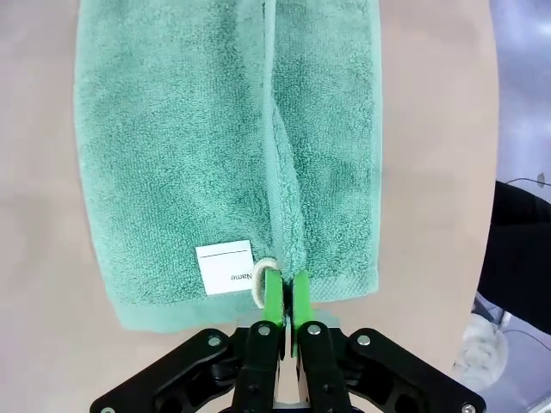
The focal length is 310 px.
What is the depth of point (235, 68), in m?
0.169
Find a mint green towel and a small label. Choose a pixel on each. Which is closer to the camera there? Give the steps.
Mint green towel: pixel (228, 114), depth ≈ 17.5 cm
Small label: pixel (225, 262), depth ≈ 19.6 cm
Compare the depths: 17.5 < 19.6
Closer: mint green towel
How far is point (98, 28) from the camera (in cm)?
15.1
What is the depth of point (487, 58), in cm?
18.3
